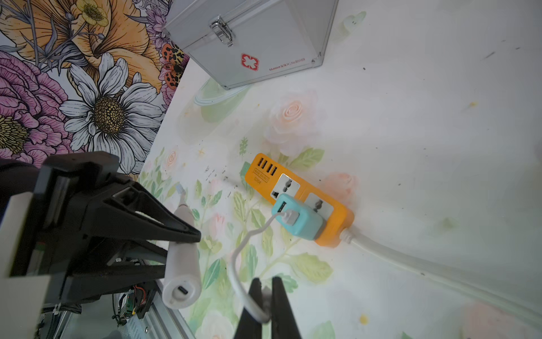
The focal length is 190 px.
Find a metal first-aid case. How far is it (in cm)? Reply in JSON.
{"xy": [249, 40], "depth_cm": 31.9}
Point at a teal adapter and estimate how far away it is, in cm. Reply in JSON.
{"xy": [302, 221], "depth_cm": 18.4}
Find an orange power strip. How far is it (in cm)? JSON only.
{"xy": [270, 178], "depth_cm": 27.2}
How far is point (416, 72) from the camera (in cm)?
23.0
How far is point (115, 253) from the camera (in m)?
0.151
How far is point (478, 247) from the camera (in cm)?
16.1
